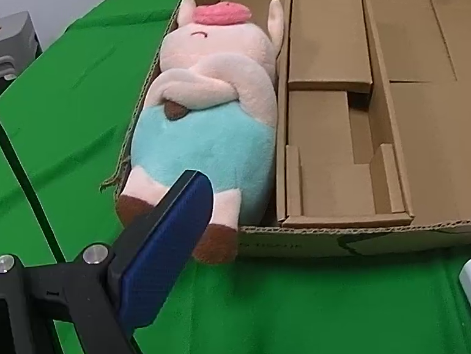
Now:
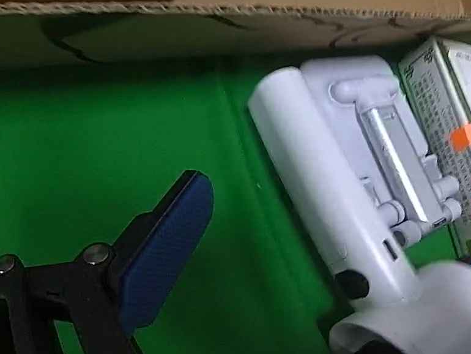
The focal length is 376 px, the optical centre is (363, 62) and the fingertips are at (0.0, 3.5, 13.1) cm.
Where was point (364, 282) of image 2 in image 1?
out of view
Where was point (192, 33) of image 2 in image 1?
[421, 238]
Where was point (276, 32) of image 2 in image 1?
out of view
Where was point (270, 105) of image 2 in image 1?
out of view
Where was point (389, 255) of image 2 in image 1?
out of view
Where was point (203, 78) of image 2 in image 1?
[430, 262]
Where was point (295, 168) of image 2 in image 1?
out of view
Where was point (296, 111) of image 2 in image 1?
out of view
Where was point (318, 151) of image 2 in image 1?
out of view
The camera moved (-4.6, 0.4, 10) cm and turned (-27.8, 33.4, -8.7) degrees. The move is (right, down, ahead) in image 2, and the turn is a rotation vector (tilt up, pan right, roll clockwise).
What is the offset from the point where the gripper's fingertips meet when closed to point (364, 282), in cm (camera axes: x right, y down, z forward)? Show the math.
In image 1: out of view, so can't triangulate
Estimated depth ≈ 13.3 cm
Right of the camera ≈ 0.1 cm
Down from the camera ≈ 8.8 cm
Offset = (right, down, depth) - fingertips = (0.1, 8.8, 13.3) - (0.0, 3.5, 13.1) = (0.1, 5.3, 0.2) cm
Would closing now pinch that exact spot? no
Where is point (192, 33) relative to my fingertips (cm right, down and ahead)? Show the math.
In image 1: (421, 238)
Lens distortion: too large to triangulate
Estimated depth ≈ 13.0 cm
Right of the camera ≈ -6.4 cm
Down from the camera ≈ -1.1 cm
Offset = (right, down, depth) - fingertips = (-6.4, -1.1, 13.0) - (0.0, 3.5, 13.1) = (-6.4, -4.6, -0.1) cm
Would closing now pinch that exact spot? no
